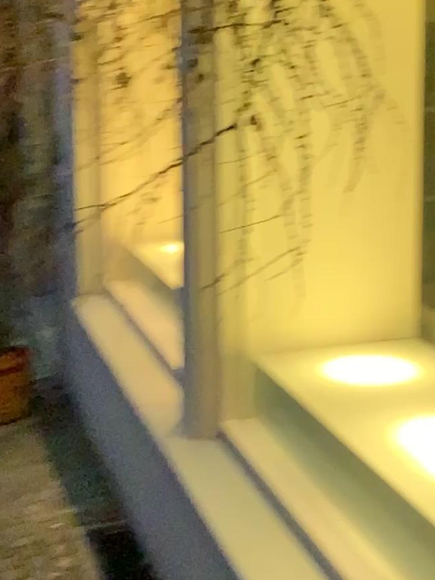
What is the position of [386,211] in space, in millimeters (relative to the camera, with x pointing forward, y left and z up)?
(2730, -434, 200)

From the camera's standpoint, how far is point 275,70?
2007 mm

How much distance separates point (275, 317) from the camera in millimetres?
2806

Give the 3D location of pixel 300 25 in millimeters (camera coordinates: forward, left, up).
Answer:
(1955, -154, 494)

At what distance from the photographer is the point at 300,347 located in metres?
2.84

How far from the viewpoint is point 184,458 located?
2739 mm

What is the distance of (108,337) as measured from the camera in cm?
369

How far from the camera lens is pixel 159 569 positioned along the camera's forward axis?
3.08 meters

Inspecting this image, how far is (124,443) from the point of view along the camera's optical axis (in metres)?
3.32

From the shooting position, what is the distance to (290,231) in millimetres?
2710

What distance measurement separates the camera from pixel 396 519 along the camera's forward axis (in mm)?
2001
